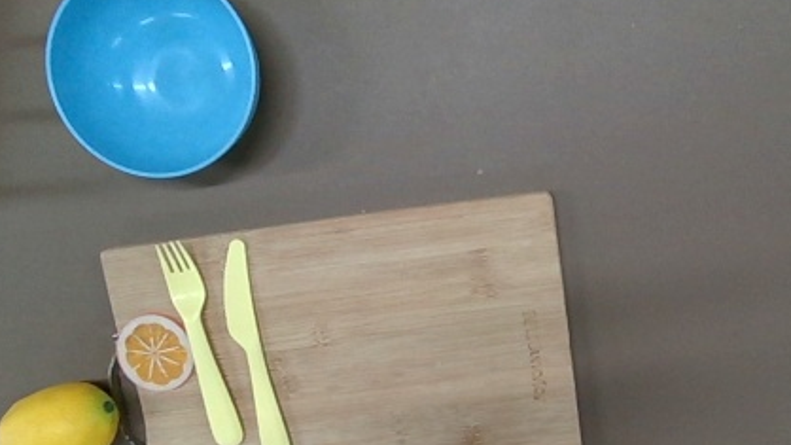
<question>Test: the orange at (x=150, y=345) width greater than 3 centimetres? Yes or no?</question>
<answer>Yes.</answer>
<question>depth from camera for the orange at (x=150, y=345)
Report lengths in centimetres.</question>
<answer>About 53.7 centimetres from the camera.</answer>
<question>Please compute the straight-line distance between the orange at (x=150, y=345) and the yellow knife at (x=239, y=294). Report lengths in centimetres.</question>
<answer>My estimate is 7.8 centimetres.</answer>
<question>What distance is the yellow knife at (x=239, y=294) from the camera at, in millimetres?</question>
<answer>It's 532 millimetres away.</answer>
